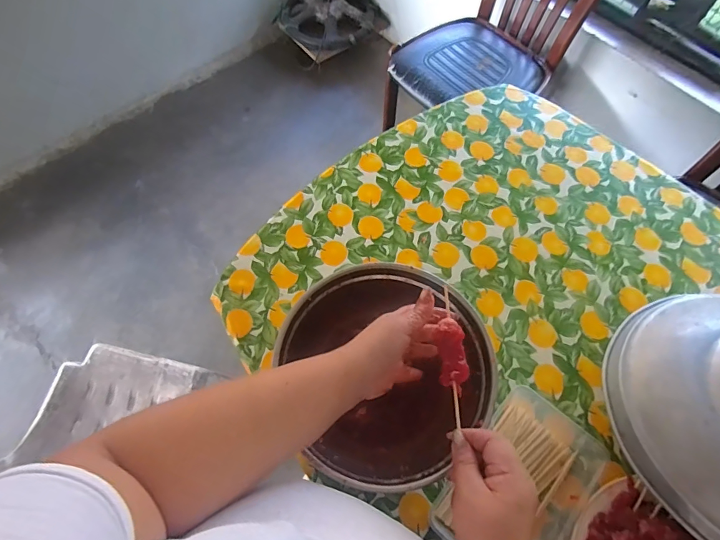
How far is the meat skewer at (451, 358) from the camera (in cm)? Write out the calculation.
Opposite edges: (443, 286), (460, 429)
Real span ~ 15.4 cm
Span in the image = sqrt((460 - 443)**2 + (429 - 286)**2) = 144 px
Focal length ~ 410 px
Depth = focal length * real span / span in the image = 410 * 15.4 / 144 = 43.8 cm
